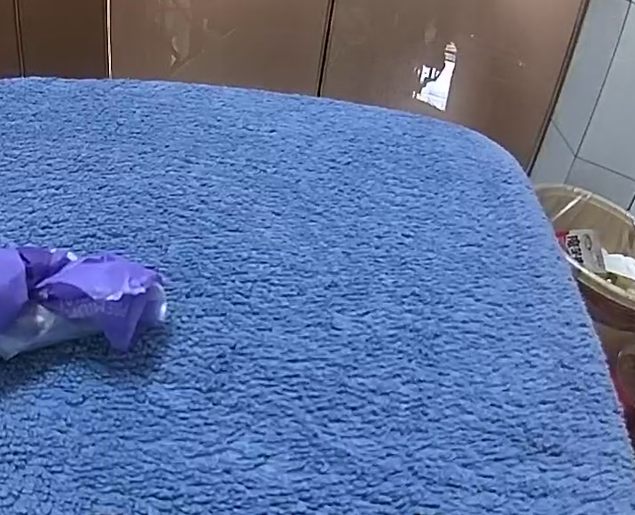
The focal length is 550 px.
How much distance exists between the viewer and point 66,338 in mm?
149

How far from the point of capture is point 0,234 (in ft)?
0.640

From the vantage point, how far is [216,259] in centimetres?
19.6

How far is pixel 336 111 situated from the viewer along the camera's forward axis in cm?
33.7

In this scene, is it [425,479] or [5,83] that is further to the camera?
[5,83]

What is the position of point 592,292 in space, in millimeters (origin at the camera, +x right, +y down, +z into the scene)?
(339, 28, 612)

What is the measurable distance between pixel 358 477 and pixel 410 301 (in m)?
0.077

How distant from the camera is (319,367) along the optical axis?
16.0 cm

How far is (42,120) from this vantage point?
11.29 inches

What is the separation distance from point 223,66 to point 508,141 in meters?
0.586

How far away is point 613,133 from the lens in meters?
0.833

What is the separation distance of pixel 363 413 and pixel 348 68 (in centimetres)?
97.3

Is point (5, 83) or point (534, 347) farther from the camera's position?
point (5, 83)

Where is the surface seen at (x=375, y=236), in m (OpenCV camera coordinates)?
(0.024, -0.009, 0.223)

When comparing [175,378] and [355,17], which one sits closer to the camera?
[175,378]

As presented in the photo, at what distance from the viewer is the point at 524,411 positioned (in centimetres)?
15.7

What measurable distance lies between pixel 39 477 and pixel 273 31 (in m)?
1.013

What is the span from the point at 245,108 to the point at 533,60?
837 millimetres

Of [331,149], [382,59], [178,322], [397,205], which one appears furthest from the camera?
[382,59]

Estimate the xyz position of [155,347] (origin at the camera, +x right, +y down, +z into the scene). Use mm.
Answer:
(-49, 26, 157)

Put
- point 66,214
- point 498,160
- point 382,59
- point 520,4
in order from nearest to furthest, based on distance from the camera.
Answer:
1. point 66,214
2. point 498,160
3. point 520,4
4. point 382,59

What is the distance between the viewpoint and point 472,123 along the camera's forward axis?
1.055 meters

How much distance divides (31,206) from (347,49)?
0.896 m
